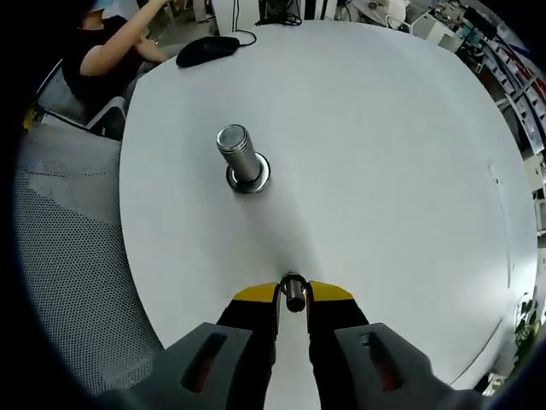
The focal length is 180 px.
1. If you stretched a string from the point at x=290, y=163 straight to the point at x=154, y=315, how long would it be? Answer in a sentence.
Measured point to point, the point at x=290, y=163 and the point at x=154, y=315 are 22.4 cm apart.
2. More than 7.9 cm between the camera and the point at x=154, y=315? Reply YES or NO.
YES
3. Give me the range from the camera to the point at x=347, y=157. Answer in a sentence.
The camera depth at the point at x=347, y=157 is 16.9 cm.
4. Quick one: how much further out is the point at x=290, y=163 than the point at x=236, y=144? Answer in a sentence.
With the point at x=236, y=144 set to zero depth, the point at x=290, y=163 sits at 7.3 cm.
